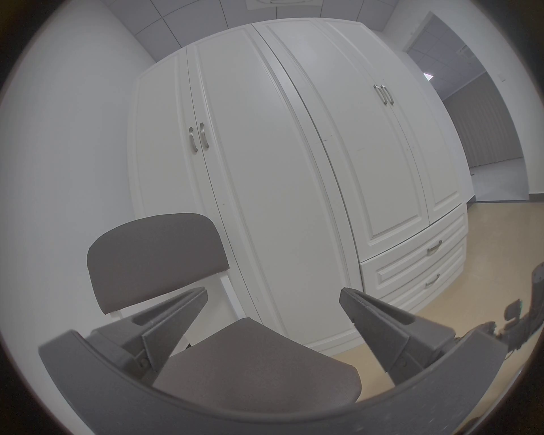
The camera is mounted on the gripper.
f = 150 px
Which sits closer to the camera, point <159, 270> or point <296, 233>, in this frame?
point <159, 270>
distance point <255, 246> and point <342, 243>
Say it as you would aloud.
twenty-nine centimetres
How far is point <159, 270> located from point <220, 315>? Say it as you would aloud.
thirty-one centimetres
